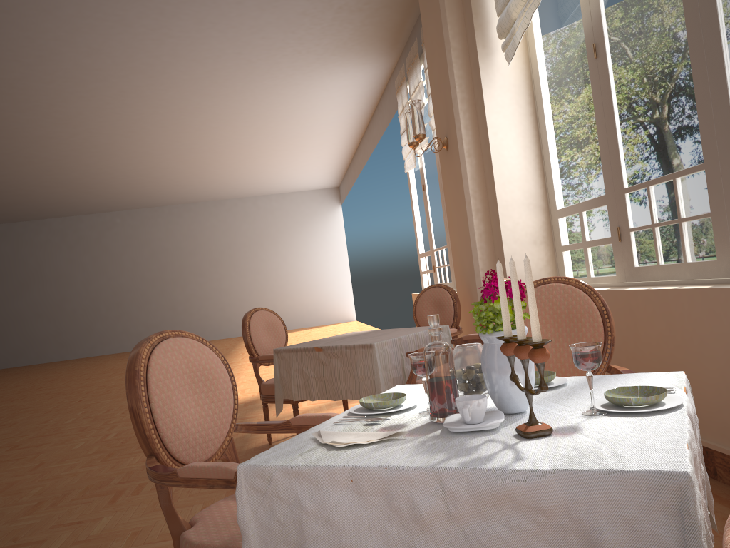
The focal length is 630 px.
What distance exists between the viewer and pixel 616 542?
895mm

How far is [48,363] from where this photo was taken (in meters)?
17.3

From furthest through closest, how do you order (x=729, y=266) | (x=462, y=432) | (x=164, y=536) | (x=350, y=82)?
(x=350, y=82)
(x=164, y=536)
(x=729, y=266)
(x=462, y=432)

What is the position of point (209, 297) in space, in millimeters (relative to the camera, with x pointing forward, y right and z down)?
(18230, -4492, 446)

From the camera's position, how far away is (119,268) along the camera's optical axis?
18.0m

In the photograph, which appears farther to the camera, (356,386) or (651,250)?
(356,386)

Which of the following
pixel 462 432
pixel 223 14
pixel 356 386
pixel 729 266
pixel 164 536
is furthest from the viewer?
pixel 223 14

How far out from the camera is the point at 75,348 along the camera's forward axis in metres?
17.8

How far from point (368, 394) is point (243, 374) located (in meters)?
5.59

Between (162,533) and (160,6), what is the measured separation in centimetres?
530

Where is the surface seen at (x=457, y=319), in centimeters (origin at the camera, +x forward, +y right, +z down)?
(446, 65, 27)

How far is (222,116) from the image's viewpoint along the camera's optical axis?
33.6ft

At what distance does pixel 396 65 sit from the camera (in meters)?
8.82

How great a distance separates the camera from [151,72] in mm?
7974

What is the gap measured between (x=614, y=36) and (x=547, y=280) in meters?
1.71

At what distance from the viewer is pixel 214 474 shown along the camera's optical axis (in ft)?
4.68

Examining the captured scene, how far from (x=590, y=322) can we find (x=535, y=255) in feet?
7.18

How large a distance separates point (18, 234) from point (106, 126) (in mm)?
9568

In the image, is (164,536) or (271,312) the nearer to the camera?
(164,536)

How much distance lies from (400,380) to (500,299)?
2.32 metres

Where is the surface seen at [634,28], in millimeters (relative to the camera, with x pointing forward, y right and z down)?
(3045, 1300, -1220)

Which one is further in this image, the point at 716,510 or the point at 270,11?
the point at 270,11

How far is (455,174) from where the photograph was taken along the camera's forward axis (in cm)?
457
